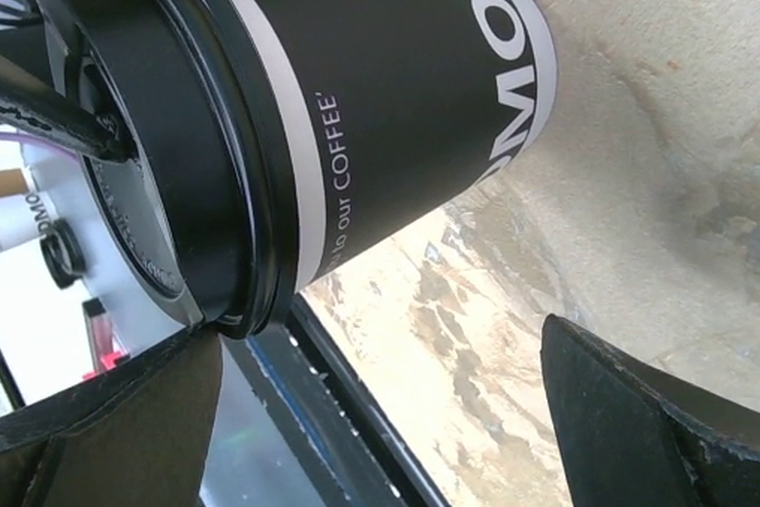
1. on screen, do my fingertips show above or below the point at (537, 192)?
below
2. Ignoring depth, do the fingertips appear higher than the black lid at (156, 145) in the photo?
no
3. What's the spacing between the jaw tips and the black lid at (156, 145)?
7.4 cm
